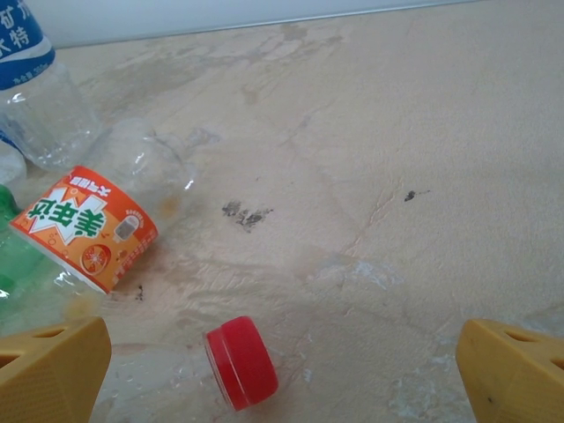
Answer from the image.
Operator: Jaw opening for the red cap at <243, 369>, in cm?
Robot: The red cap at <243, 369>: about 2.0 cm.
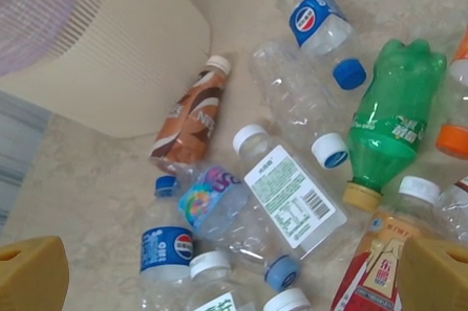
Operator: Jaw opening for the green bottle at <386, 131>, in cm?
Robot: The green bottle at <386, 131>: about 5.8 cm.
